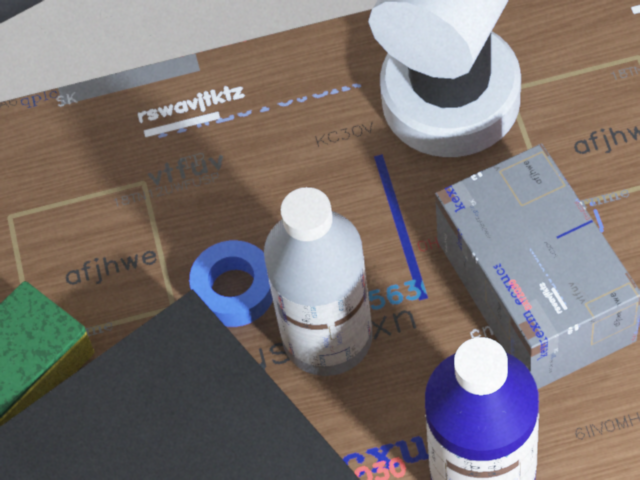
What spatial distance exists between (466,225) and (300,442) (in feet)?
0.597

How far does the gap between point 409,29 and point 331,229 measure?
0.540 feet

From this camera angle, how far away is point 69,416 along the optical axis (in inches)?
48.94

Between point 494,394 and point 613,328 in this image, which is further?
point 613,328

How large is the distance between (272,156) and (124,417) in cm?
24.7

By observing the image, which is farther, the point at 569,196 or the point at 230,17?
the point at 230,17

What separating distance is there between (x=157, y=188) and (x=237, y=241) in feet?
0.282

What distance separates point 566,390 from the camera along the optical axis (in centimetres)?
127.9

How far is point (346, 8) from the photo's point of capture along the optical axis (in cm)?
256.4

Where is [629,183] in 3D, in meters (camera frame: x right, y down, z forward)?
(0.217, -0.040, 1.353)

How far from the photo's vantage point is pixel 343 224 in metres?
1.201

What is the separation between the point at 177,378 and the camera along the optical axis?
1.251m

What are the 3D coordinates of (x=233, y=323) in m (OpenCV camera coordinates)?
(-0.059, 0.057, 1.319)

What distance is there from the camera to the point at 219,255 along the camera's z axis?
132.9 centimetres

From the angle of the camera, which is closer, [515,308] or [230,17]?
[515,308]

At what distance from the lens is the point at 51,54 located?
2566 millimetres

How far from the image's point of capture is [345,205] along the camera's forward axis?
4.472ft

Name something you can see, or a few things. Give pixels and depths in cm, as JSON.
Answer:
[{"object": "bottle", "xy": [318, 285], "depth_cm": 119.3}]
